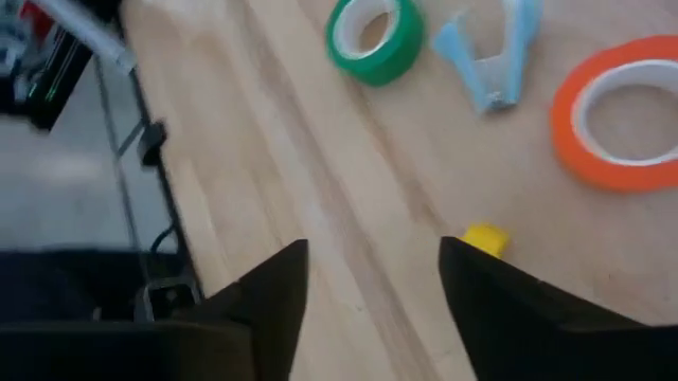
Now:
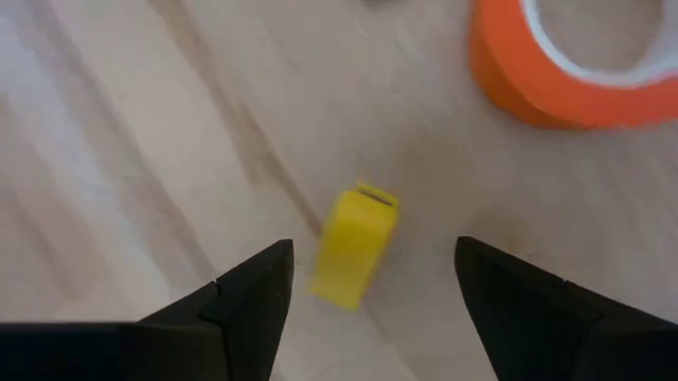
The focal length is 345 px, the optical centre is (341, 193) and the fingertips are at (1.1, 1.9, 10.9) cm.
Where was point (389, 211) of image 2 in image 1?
[501, 236]
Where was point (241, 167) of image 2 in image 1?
[408, 212]
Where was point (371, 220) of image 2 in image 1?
[490, 240]
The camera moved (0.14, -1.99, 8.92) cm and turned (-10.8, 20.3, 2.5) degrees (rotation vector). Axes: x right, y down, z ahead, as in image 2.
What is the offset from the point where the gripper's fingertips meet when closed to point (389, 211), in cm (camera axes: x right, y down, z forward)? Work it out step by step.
Same point in image 1: (501, 236)
Lens distortion: small
Corrected for the turn = (501, 236) rotated by (10.8, -20.3, -2.5) degrees = (368, 165)
Shift in y = 165 - 211 = -46 px
Pixels from centre = 165 - 193 = -28 px
Depth = (focal length * move down - pixels from centre * move ahead) / shift = (345 * (-1.99) - (-28) * 8.92) / (-46) = (-686.55 - (-249.76)) / (-46) = -436.79 / (-46) = 9.5 cm
Right of the camera = (x - centre x) * depth / focal length = (389 - 341) * 9.5 / 345 = 1.3 cm
Down from the camera = (y - centre y) * depth / focal length = (211 - 193) * 9.5 / 345 = 0.5 cm
Offset = (right, down, depth) - fingertips = (1.3, 0.5, 9.5) - (1.1, 1.9, 10.9) = (0.2, -1.4, -1.4) cm
Between the fingers? maybe
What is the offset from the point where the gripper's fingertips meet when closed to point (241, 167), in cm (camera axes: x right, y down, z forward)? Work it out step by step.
Same point in image 1: (408, 212)
Lens distortion: small
Corrected for the turn = (408, 212) rotated by (10.8, -20.3, -2.5) degrees = (283, 146)
Shift in x = 283 - 241 = 42 px
Pixels from centre = 283 - 341 = -58 px
Depth = (focal length * move right - pixels from centre * move ahead) / shift = (345 * 0.14 - (-58) * 8.92) / 42 = (48.3 - (-517.36)) / 42 = 565.66 / 42 = 13.5 cm
Right of the camera = (x - centre x) * depth / focal length = (241 - 341) * 13.5 / 345 = -3.9 cm
Down from the camera = (y - centre y) * depth / focal length = (167 - 193) * 13.5 / 345 = -1.0 cm
Offset = (right, down, depth) - fingertips = (-3.9, -1.0, 13.5) - (1.1, 1.9, 10.9) = (-5.0, -2.9, 2.6) cm
Between the fingers? no
